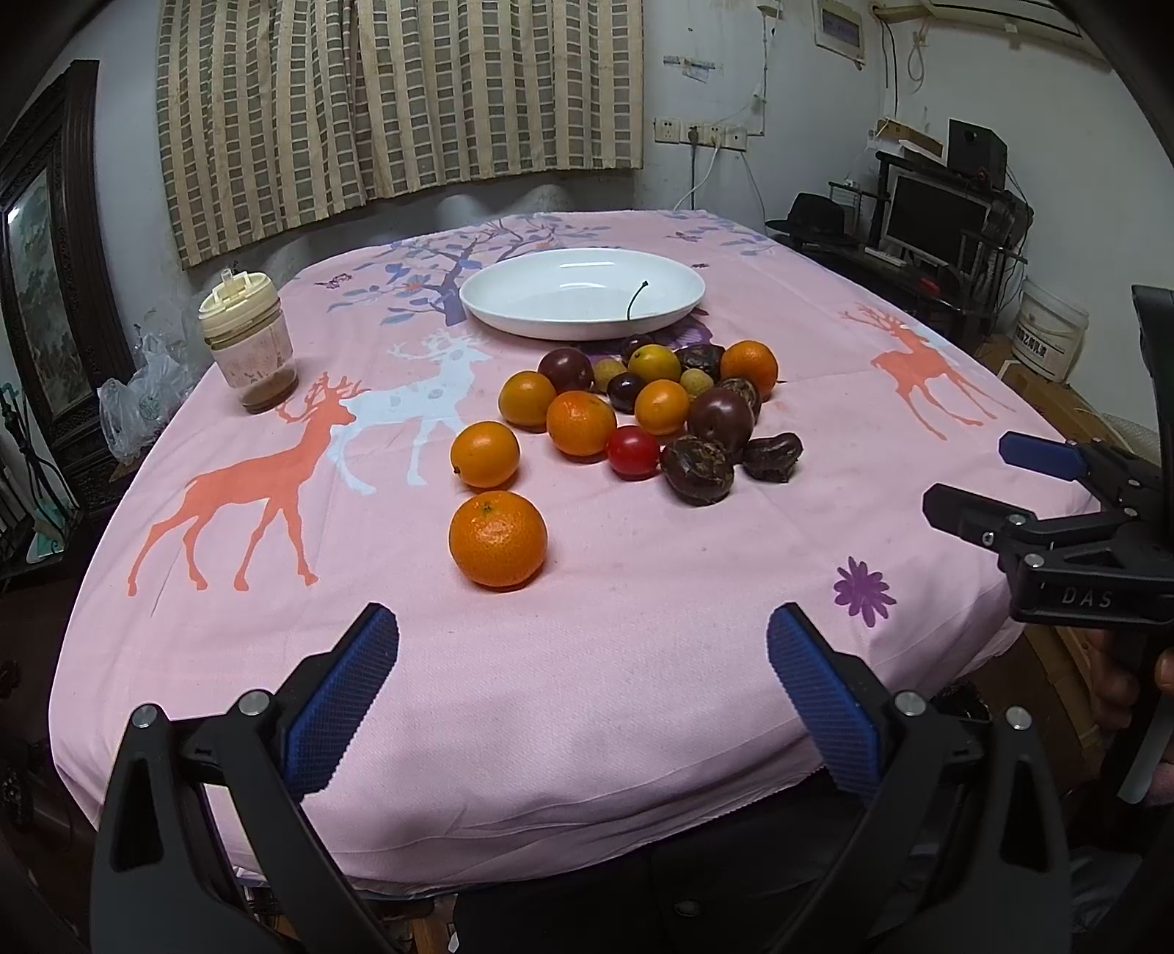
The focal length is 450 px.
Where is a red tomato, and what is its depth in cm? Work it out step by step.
Position in the image: (633, 452)
Endpoints: (607, 452), (660, 452)
Size in the image = 660 - 607 = 53 px
Physical size ≈ 3.0 cm
Depth = focal length · physical size / size in the image = 450 · 3.0 / 53 = 25.5 cm
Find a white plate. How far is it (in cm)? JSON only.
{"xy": [560, 293], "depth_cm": 48.6}
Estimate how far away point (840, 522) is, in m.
0.211
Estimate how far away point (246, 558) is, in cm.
22.0
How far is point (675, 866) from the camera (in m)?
0.211
